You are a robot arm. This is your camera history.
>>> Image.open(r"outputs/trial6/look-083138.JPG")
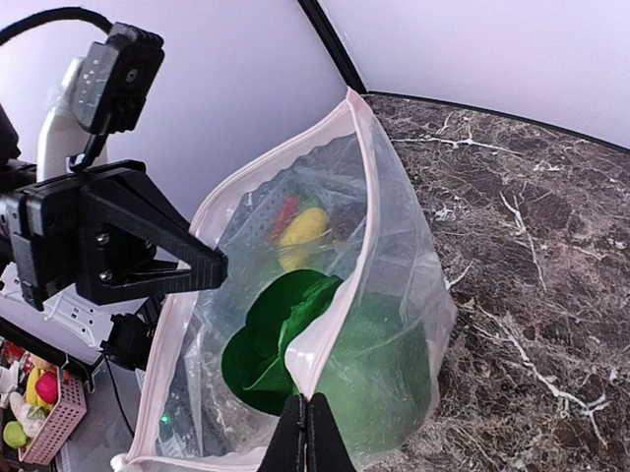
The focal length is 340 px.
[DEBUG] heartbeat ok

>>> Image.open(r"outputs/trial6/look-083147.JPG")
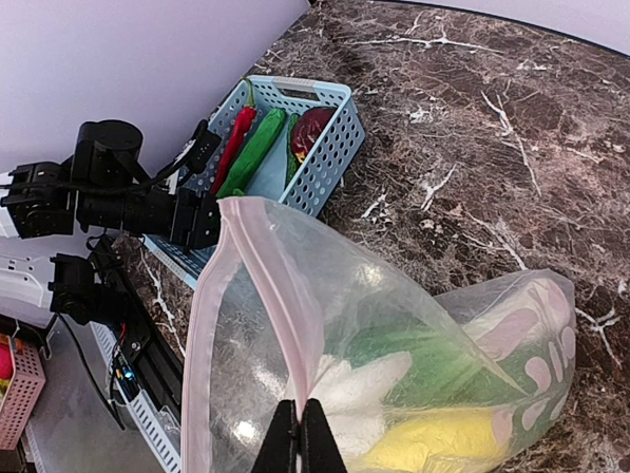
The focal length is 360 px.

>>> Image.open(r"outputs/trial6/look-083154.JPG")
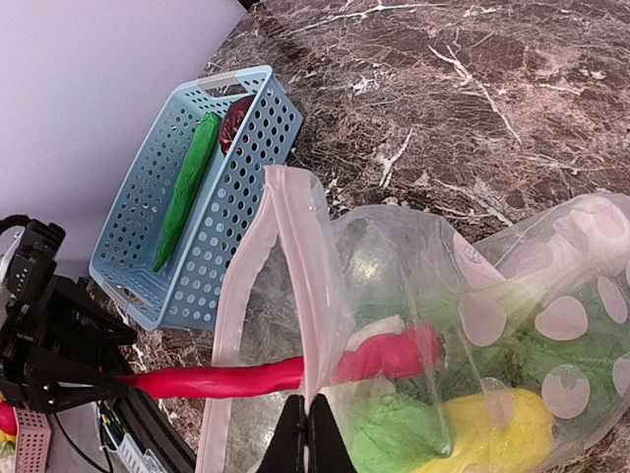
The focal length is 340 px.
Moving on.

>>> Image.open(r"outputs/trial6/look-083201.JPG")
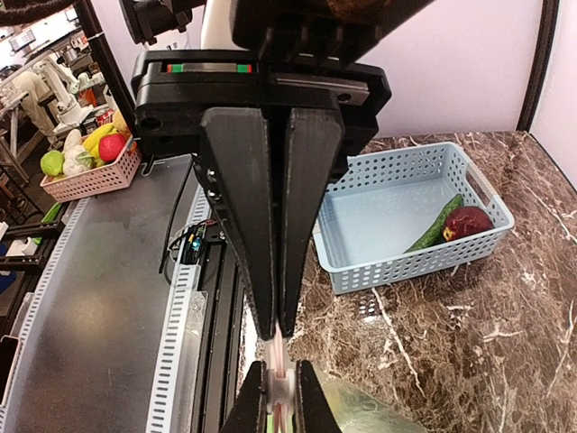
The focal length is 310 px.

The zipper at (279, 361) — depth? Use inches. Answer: 4
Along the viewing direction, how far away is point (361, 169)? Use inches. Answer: 20
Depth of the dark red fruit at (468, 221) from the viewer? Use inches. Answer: 15
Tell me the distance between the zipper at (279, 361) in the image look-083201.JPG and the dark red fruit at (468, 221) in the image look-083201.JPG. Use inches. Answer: 16
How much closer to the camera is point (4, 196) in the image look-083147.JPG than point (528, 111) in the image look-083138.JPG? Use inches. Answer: 8
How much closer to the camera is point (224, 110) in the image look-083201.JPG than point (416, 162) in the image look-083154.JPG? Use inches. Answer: 8
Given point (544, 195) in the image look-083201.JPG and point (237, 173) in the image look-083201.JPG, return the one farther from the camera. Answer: point (544, 195) in the image look-083201.JPG
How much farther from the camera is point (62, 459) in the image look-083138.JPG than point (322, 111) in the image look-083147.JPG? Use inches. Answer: 5
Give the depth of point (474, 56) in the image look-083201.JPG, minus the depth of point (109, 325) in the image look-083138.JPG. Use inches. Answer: 3
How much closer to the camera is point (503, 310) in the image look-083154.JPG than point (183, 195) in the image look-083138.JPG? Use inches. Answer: 19
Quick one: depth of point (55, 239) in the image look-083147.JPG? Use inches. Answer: 24
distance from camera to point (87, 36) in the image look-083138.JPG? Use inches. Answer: 18
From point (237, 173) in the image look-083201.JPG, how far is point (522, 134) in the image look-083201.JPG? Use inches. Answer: 33
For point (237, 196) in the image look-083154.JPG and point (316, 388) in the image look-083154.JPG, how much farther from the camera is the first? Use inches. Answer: 9
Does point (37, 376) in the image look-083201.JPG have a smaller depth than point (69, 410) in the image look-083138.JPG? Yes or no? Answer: Yes.
